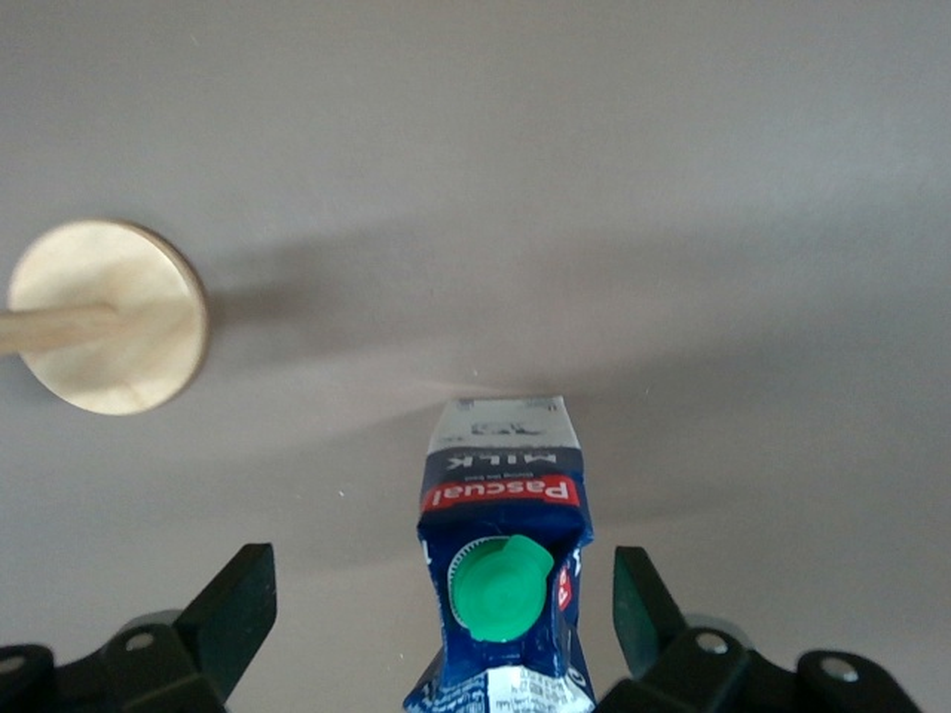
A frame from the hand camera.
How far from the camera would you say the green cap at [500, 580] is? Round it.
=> Looks like 17 centimetres.
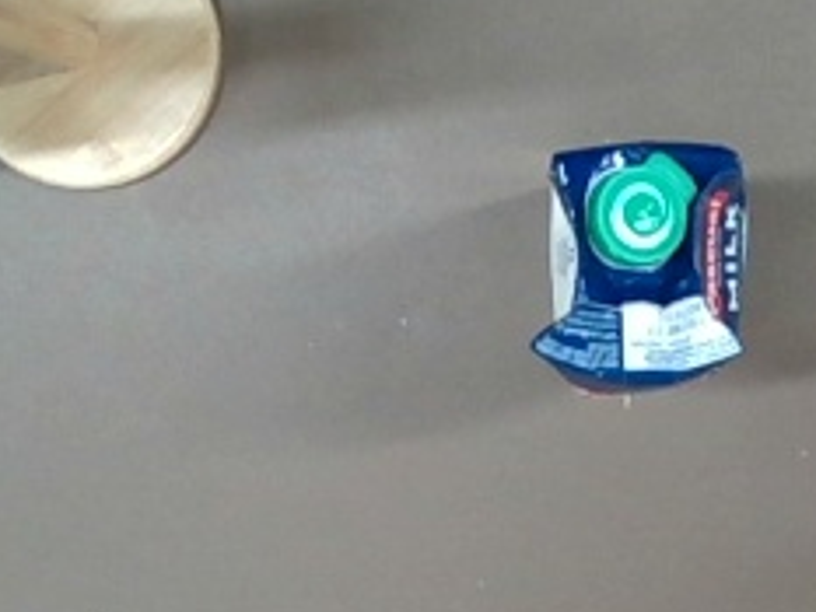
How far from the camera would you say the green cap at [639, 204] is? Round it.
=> Looks like 42 centimetres.
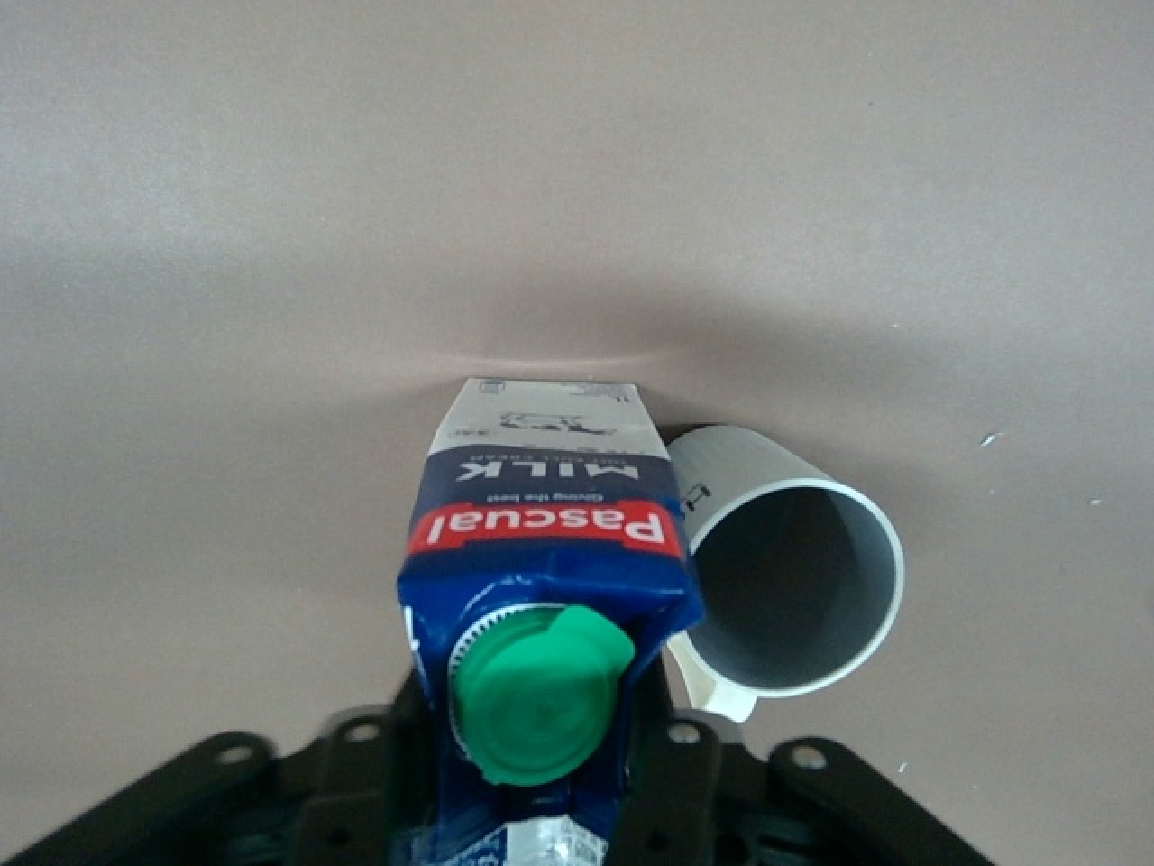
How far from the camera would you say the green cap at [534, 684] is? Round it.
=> Looks like 12 centimetres.
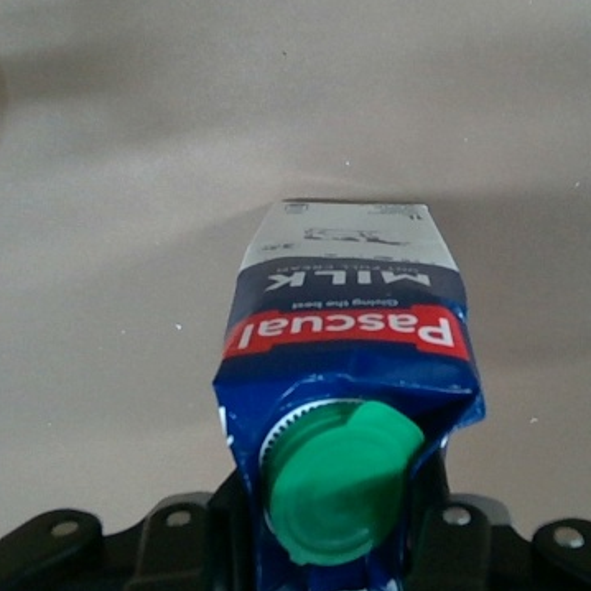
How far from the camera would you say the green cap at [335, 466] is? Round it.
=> Looks like 12 centimetres.
